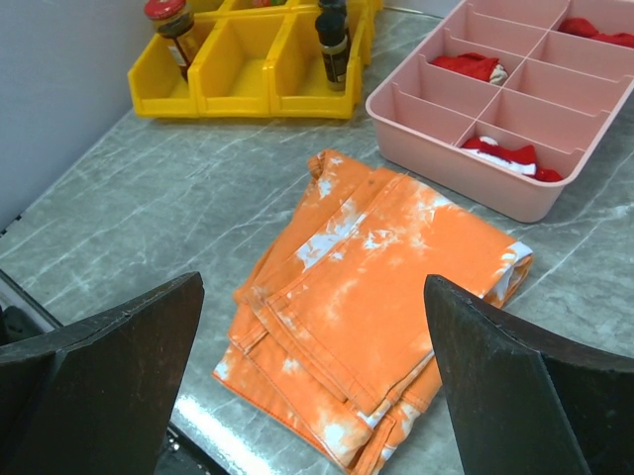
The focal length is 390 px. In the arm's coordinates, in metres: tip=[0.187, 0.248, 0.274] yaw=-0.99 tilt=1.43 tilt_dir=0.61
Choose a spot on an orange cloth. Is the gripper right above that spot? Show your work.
Orange cloth: at (329, 353)
Going straight down, the gripper lands at: (377, 390)
Error right in the picture ~ -0.044 m
Error up in the picture ~ 0.036 m
Picture right, in the arm's axes = (cos(yaw), sin(yaw)) = (cos(-0.99), sin(-0.99)) = (0.549, -0.836)
Picture up, in the arm's axes = (-sin(yaw), cos(yaw)) = (0.836, 0.549)
Move = error right * picture right + error up * picture up = -0.044 * (0.549, -0.836) + 0.036 * (0.836, 0.549) = (0.006, 0.057) m
New position = tip + move = (0.187, 0.248) + (0.006, 0.057) = (0.193, 0.305) m
Distance to move = sqrt(0.006**2 + 0.057**2) = 0.057 m
Lined up (within 0.02 m)? 0.057 >= 0.02, so no
